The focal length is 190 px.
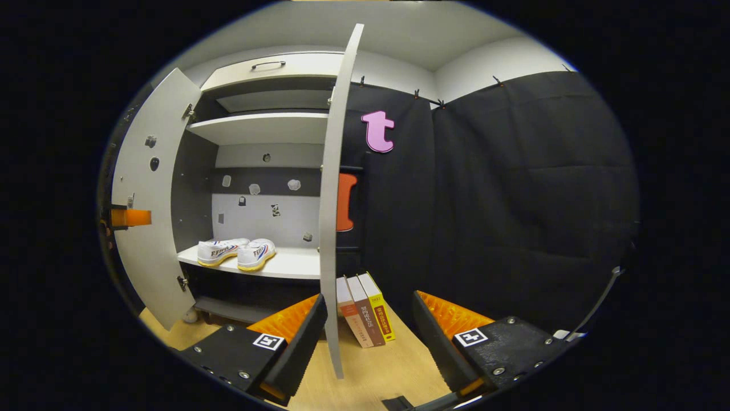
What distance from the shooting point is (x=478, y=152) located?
693 mm

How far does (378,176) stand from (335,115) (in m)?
0.707

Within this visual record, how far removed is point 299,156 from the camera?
2.105 feet

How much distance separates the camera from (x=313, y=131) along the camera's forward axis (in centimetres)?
50.8

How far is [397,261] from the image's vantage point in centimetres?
87.1

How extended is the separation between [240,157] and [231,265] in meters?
0.484

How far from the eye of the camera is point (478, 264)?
66.0 cm

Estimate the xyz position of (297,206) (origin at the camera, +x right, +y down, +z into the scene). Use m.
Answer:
(-0.260, -0.014, 0.655)

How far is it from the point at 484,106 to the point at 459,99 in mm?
193

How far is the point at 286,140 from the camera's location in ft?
1.917

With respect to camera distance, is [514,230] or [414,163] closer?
[514,230]

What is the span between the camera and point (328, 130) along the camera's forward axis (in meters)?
0.144

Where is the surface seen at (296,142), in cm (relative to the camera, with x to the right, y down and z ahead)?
(-27.0, -29.9, 62.2)

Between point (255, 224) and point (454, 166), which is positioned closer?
point (255, 224)

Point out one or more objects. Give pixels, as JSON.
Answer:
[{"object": "pale wood floor", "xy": [370, 371]}]

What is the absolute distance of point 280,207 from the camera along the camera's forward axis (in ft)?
2.089

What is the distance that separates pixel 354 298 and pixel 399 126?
92.5 centimetres

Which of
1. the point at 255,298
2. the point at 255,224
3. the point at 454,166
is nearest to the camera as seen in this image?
the point at 255,298
